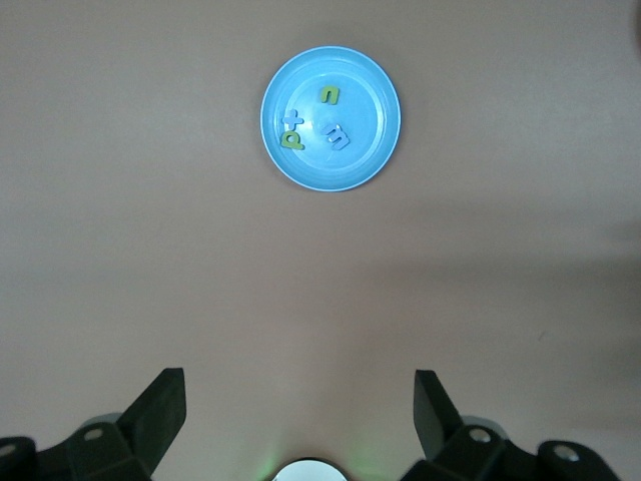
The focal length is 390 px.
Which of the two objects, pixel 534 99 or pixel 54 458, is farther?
pixel 534 99

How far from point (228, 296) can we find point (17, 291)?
366 mm

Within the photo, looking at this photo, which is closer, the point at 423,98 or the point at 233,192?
the point at 423,98

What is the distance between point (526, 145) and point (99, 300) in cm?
72.4

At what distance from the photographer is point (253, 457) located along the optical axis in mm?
703

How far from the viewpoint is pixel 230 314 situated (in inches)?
25.44

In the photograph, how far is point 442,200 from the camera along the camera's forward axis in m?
0.591

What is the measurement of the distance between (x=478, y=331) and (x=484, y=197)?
217mm

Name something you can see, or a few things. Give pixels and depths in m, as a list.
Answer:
- blue plate (374, 111): 0.562 m

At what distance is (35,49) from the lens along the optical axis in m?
0.572

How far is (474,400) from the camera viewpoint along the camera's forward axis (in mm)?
657

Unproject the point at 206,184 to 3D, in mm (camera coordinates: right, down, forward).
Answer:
(-182, -93, 603)

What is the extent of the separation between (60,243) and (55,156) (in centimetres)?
13.9

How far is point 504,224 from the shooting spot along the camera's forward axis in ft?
1.949

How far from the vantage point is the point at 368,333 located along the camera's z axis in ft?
2.104

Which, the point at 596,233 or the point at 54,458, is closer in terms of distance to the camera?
the point at 54,458

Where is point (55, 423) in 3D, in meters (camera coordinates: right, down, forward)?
(-0.493, 0.328, 0.708)

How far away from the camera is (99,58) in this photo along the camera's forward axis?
571mm
